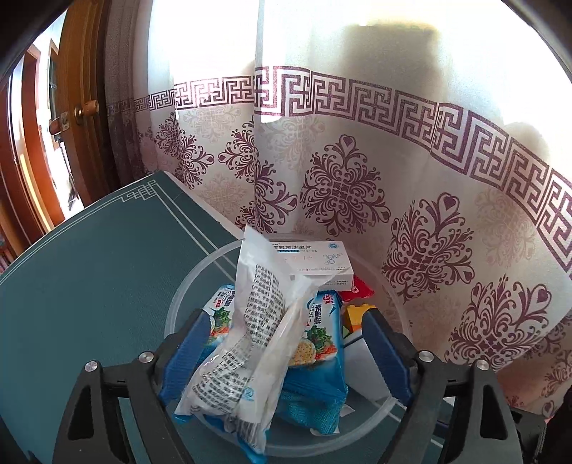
[request] farther from camera: the surface at column 136, row 338 or the surface at column 326, row 148? Reply in plain English.
[reply] Looks like the surface at column 326, row 148.
[request] How far is the surface at column 461, row 155 to the surface at column 371, row 404? Roughly is fine. Reply in plain English.
[reply] approx 205 mm
[request] What is the depth value of the surface at column 190, row 149? Roughly is fine. Reply in plain English.
[reply] About 324 mm.
